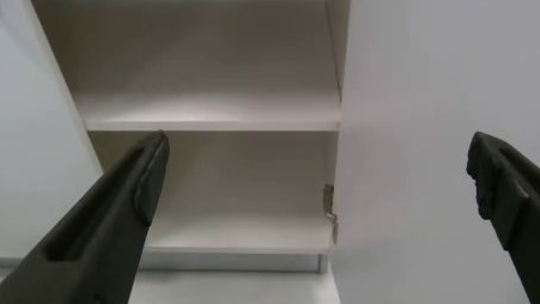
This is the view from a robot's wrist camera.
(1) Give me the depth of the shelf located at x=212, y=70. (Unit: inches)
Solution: 26.1
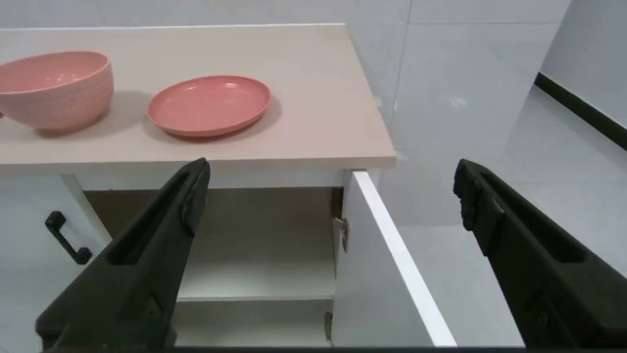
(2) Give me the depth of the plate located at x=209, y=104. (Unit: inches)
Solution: 18.7
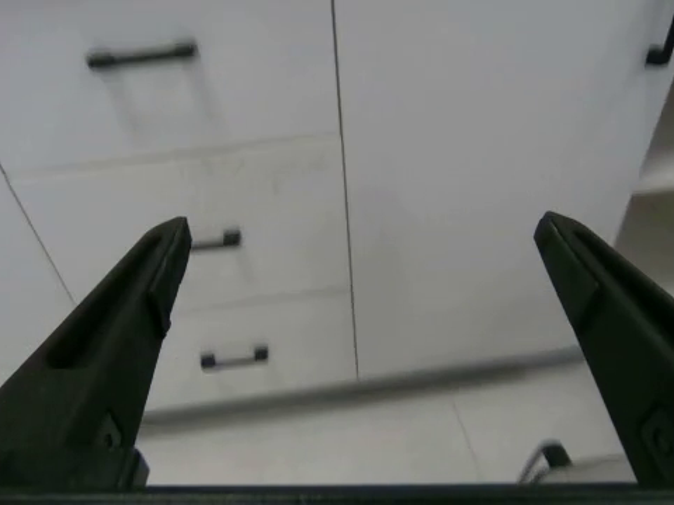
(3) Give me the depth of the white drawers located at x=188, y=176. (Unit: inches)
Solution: 20.6
